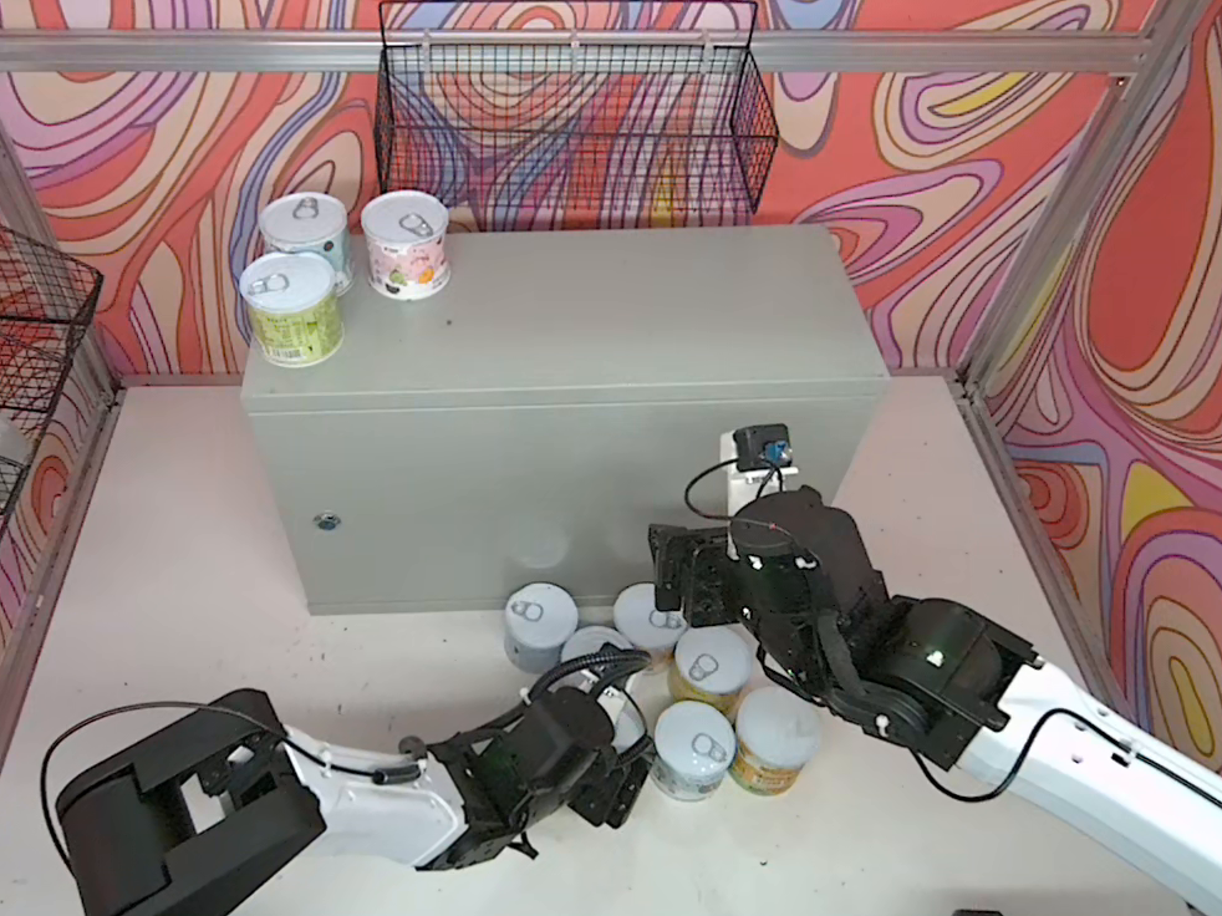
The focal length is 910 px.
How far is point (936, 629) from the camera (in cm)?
52.0
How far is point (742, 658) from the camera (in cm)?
90.9
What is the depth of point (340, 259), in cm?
78.9
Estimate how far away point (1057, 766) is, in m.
0.46
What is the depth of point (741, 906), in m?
0.81
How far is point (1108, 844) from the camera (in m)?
0.47
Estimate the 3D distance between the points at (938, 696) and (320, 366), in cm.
51.1
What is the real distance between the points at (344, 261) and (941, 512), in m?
0.77
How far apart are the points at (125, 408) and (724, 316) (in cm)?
80.9
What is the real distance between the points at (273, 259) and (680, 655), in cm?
53.8
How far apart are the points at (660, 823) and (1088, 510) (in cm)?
63.1
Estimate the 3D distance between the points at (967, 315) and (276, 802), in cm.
112.3
